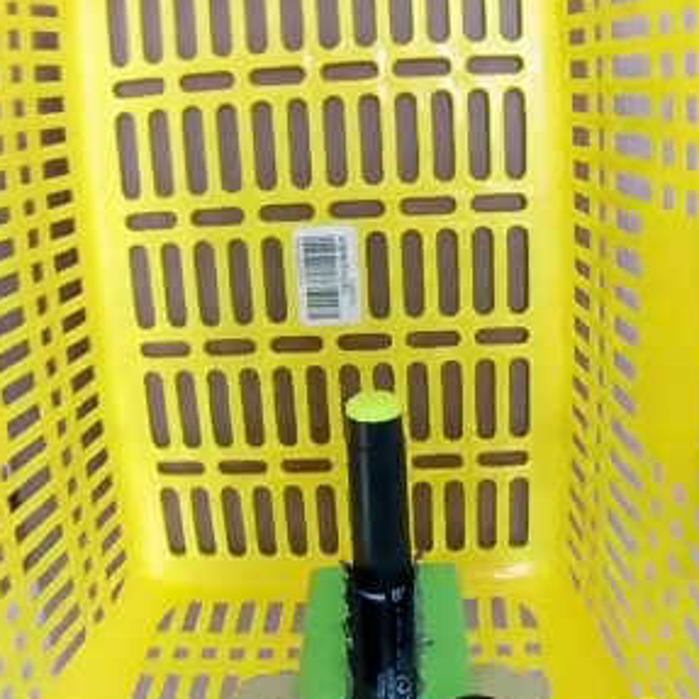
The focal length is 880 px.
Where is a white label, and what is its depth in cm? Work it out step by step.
Location: (322, 249)
Edge pixels: (325, 227), (331, 324)
Apparent size = √((331 − 325)² + (324 − 227)²) = 97 px
Physical size ≈ 3.9 cm
Depth = focal length × physical size / apparent size = 880 × 3.9 / 97 = 35.4 cm
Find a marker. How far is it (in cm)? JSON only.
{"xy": [383, 583], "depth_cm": 13.5}
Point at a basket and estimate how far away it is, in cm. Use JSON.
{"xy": [144, 108], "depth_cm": 32.7}
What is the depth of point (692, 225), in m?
0.22
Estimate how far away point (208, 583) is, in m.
0.39
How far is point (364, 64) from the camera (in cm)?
32.2
